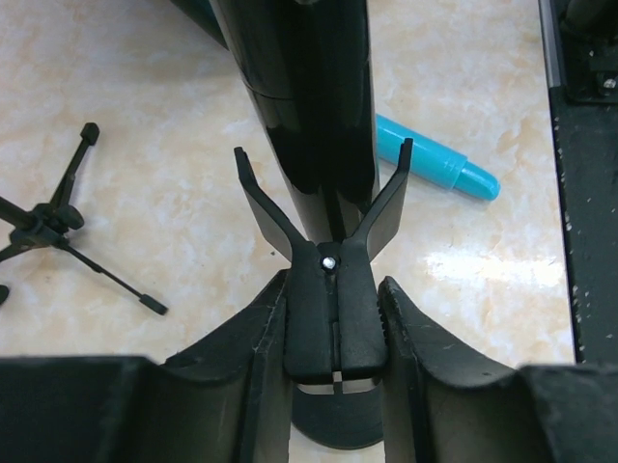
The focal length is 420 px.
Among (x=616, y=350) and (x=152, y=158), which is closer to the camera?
(x=616, y=350)

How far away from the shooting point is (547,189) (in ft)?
1.164

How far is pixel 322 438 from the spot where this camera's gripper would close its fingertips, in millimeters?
192

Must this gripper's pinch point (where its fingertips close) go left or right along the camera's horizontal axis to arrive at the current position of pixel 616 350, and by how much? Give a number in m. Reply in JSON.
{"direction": "right", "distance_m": 0.221}

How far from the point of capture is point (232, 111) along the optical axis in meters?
0.427

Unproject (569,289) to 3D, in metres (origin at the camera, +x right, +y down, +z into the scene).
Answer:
(0.210, 0.047, 0.322)

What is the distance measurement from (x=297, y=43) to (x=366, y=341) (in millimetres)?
72

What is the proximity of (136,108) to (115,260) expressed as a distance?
0.547 feet

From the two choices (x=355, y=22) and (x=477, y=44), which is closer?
(x=355, y=22)

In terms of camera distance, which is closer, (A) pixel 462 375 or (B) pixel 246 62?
(A) pixel 462 375

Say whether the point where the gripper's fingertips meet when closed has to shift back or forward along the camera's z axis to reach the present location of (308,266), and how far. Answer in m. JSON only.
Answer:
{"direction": "back", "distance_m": 0.027}

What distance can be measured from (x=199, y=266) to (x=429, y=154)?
0.716 ft

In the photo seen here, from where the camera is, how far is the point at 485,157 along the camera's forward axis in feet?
1.227

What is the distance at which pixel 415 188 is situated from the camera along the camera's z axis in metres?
0.370

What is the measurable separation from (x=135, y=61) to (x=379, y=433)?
445 mm

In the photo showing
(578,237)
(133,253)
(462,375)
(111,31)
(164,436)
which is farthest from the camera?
(111,31)

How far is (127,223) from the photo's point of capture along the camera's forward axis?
1.279 feet

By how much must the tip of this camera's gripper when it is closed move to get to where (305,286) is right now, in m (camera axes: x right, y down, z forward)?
(-0.011, -0.004, -0.032)

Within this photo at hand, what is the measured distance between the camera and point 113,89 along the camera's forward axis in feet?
1.495

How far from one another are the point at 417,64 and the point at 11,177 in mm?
422

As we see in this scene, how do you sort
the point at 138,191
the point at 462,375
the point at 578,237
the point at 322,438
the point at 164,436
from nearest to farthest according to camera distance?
the point at 164,436 < the point at 462,375 < the point at 322,438 < the point at 578,237 < the point at 138,191

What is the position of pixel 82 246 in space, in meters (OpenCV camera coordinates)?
(-0.203, 0.013, 0.386)

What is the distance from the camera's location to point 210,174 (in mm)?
400

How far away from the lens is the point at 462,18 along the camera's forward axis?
1.447ft

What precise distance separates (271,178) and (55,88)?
273 millimetres

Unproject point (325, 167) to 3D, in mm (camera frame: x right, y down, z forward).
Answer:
(5, -20, 128)

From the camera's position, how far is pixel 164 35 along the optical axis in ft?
1.575
